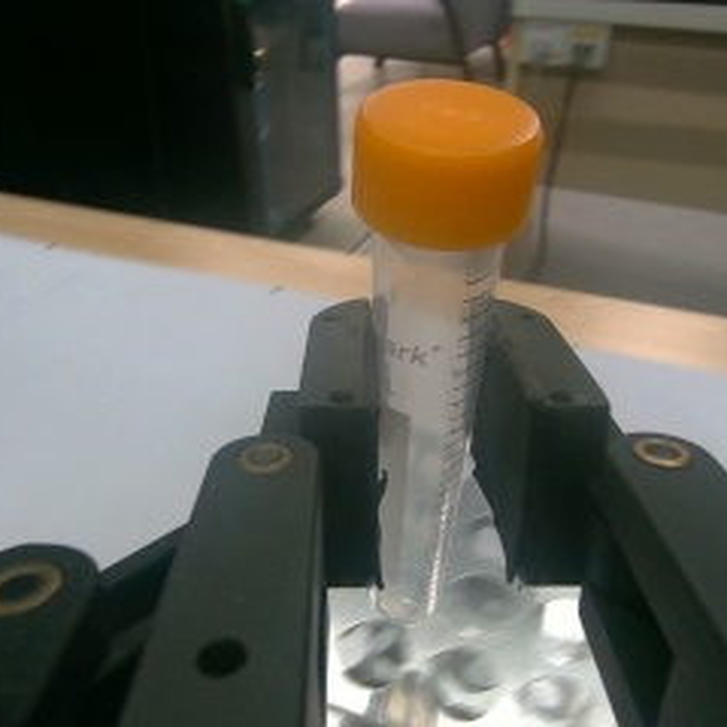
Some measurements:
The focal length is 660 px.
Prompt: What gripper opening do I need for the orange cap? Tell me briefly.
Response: The orange cap: about 1.9 centimeters.

